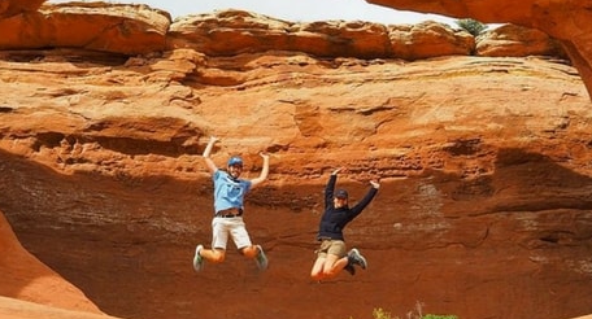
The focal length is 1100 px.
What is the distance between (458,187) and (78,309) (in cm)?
799

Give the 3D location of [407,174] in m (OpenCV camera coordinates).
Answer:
(1.83, 0.25, 18.12)

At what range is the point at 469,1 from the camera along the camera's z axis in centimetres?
1393

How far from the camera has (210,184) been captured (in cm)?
1798

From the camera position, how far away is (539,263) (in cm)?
1704

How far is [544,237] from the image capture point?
681 inches

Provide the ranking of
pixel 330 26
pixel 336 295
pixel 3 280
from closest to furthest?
pixel 3 280
pixel 336 295
pixel 330 26

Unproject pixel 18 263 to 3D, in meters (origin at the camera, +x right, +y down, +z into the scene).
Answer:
(-3.09, 1.17, 12.23)

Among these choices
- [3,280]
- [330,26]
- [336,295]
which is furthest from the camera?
[330,26]

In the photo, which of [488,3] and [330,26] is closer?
[488,3]

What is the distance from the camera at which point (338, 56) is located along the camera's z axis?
20.8 metres

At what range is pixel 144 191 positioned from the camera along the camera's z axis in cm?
1781

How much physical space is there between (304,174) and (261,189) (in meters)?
0.78

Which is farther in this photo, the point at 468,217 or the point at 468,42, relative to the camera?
the point at 468,42

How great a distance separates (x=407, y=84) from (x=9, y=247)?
356 inches

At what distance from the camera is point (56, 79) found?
62.9ft

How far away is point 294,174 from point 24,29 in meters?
5.95

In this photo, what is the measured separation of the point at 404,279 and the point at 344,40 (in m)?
5.65

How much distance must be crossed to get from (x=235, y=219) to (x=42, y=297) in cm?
225

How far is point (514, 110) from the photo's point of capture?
731 inches

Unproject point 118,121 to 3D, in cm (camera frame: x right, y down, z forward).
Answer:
(-293, -63, 1812)

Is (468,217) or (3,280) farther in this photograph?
(468,217)

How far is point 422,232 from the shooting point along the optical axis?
1758 cm
